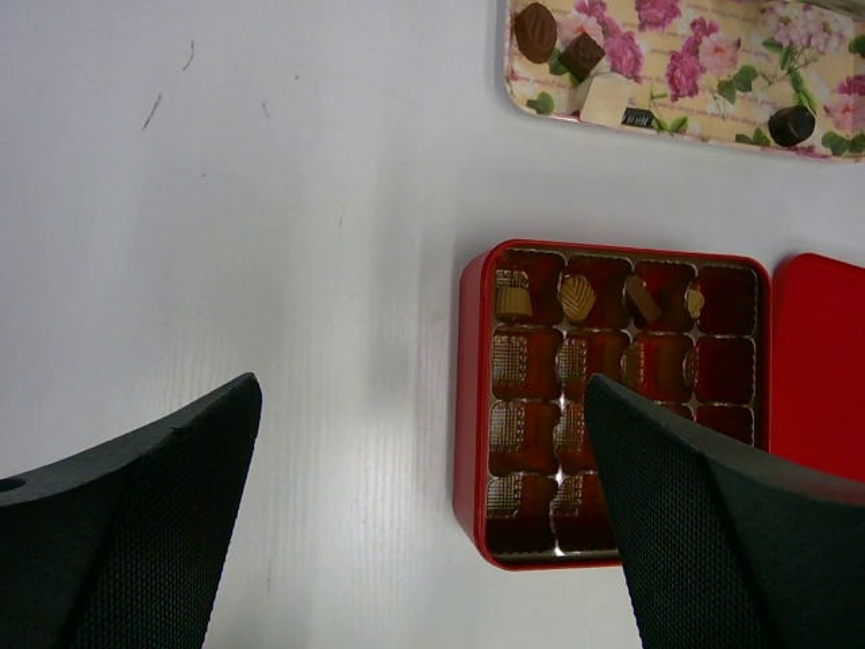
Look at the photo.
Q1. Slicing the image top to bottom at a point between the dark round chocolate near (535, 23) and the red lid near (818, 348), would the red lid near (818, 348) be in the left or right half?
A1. Right.

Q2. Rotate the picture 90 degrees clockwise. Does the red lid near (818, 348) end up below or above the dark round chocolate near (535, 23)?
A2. Below.

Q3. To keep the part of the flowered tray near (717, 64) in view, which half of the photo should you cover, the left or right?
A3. Left.

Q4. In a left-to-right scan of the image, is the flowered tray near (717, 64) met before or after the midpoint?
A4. After.

